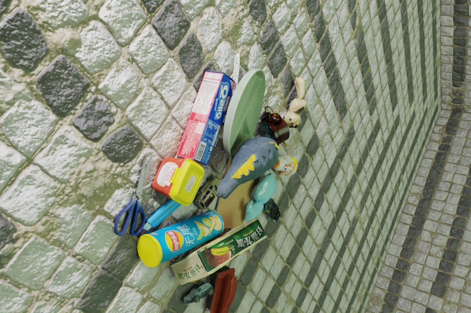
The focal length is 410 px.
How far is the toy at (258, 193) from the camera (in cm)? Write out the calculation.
Edge pixels: (275, 176), (244, 221)
True size ≈ 16.1 cm
Size in the image = √((275 − 244)² + (221 − 176)²) = 55 px
Depth = focal length × true size / size in the image = 410 × 16.1 / 55 = 120.0 cm
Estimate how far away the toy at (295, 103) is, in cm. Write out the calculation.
Edge pixels: (304, 78), (290, 127)
True size ≈ 15.6 cm
Size in the image = √((304 − 290)² + (127 − 78)²) = 51 px
Depth = focal length × true size / size in the image = 410 × 15.6 / 51 = 125.4 cm
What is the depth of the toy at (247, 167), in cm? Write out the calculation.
Edge pixels: (217, 189), (278, 147)
True size ≈ 18.6 cm
Size in the image = √((278 − 217)² + (189 − 147)²) = 74 px
Depth = focal length × true size / size in the image = 410 × 18.6 / 74 = 103.1 cm
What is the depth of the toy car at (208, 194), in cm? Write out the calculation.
Edge pixels: (218, 177), (197, 207)
True size ≈ 9.0 cm
Size in the image = √((218 − 197)² + (207 − 177)²) = 37 px
Depth = focal length × true size / size in the image = 410 × 9.0 / 37 = 99.7 cm
